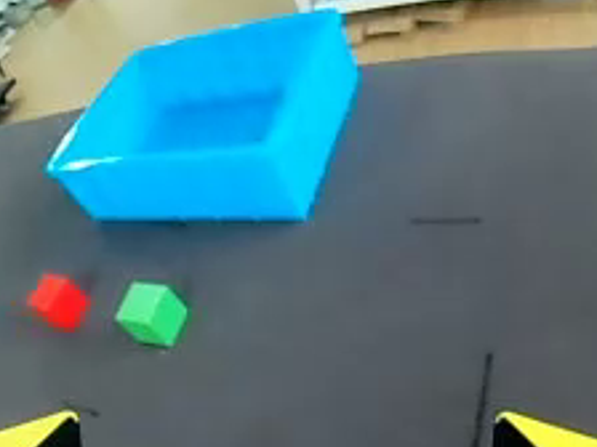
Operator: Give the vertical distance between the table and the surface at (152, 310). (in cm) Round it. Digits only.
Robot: 3
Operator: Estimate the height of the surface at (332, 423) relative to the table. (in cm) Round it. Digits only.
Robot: 0
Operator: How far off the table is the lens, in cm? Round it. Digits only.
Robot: 27
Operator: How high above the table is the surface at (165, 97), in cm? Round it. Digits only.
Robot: 2
